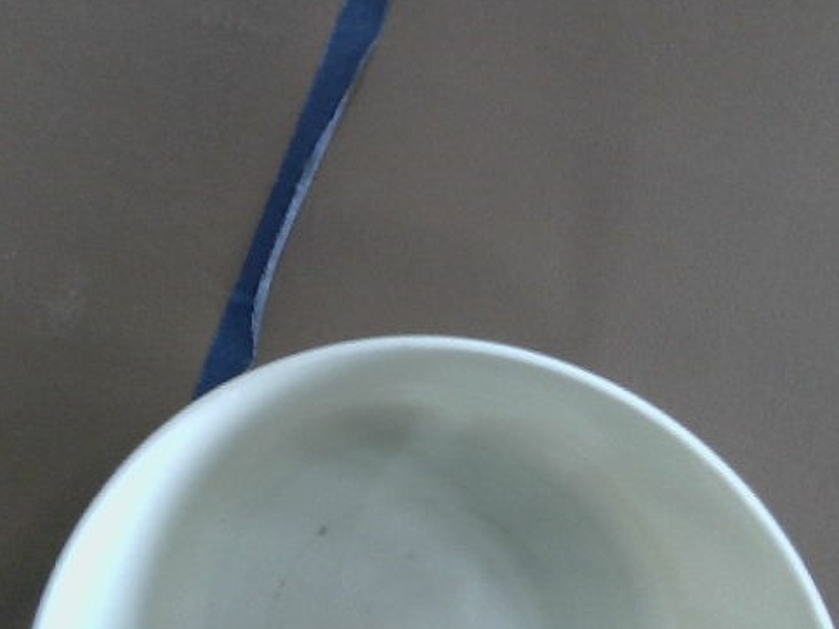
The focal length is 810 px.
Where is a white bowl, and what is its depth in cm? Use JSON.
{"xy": [433, 480], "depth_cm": 16.1}
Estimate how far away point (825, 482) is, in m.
0.160
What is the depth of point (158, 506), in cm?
15.2
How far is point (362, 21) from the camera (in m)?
0.178
